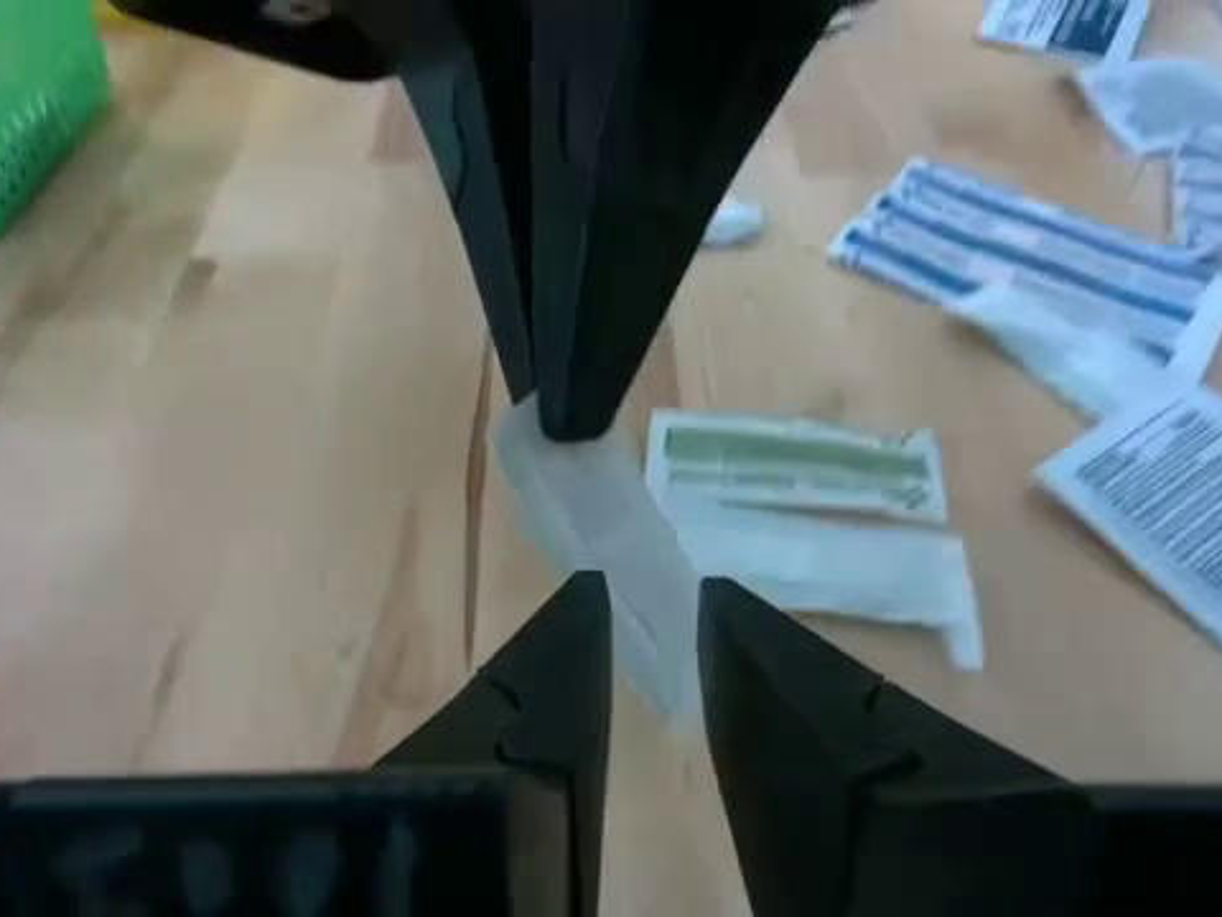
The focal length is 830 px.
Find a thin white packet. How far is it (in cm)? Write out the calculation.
Location: (1088, 365)
Edge pixels: (989, 289), (1135, 400)
Apparent size = sqrt((1135 - 989)^2 + (400 - 289)^2) = 183 px
Real size ≈ 4.2 cm
Depth = focal length * real size / apparent size = 830 * 4.2 / 183 = 19.0 cm
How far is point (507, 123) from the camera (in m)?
0.119
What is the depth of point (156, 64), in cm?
30.5
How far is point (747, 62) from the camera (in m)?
0.112
